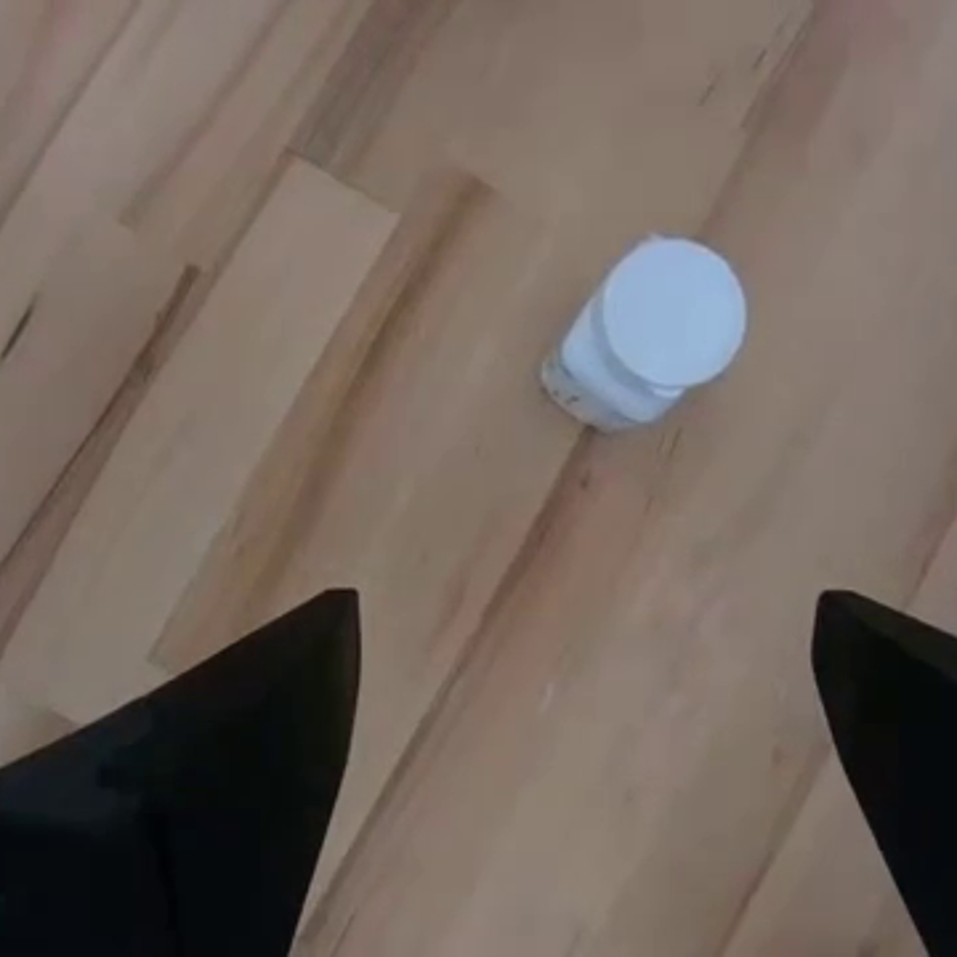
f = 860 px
the white-capped bottle at pixel 647,330 alignment move from the gripper's centerline = Right 0.022 m, up 0.017 m.
jaw tips to the white-capped bottle at pixel 647,330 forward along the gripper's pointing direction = 0.129 m.
